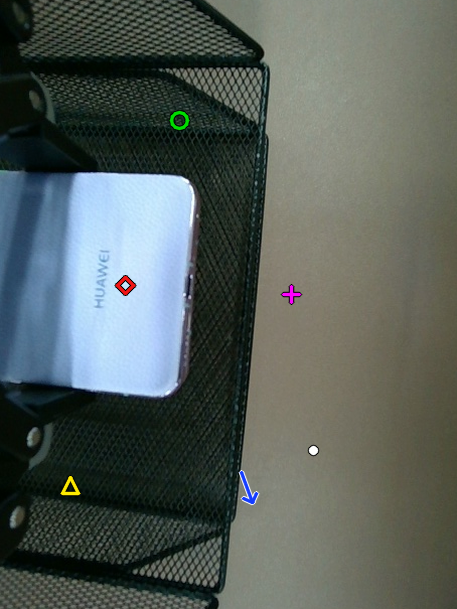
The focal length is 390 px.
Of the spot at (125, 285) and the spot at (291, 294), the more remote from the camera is the spot at (291, 294).
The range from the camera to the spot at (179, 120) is 23.0 cm.
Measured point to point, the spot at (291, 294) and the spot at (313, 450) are 9.6 cm apart.
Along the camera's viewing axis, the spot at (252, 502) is 23.9 cm out.
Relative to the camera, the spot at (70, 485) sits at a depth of 24.9 cm.
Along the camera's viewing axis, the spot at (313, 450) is 23.6 cm out.
